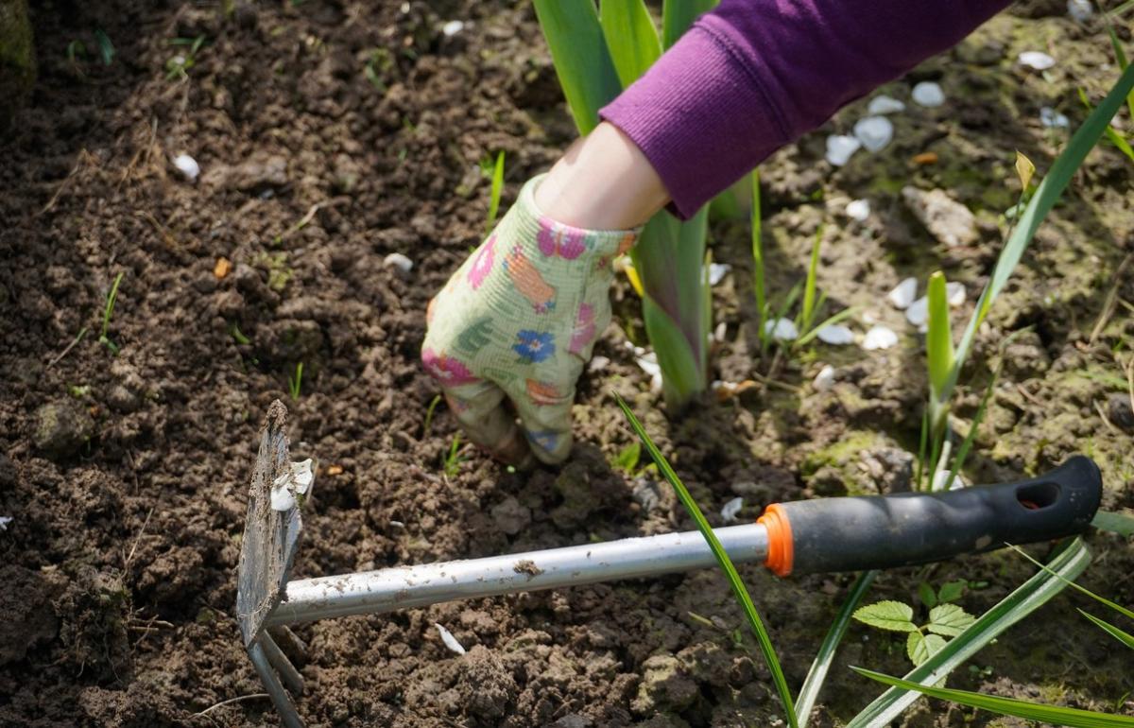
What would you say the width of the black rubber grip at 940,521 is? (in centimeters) approx. 2.6 cm
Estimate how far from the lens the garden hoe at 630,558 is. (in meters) approx. 0.622 m
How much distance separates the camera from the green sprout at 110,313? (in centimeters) approx. 70.9 cm
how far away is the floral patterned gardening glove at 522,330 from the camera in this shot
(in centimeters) approx. 66.2 cm
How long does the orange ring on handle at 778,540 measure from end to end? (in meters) approx. 0.029 m
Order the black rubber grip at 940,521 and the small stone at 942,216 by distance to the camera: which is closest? the black rubber grip
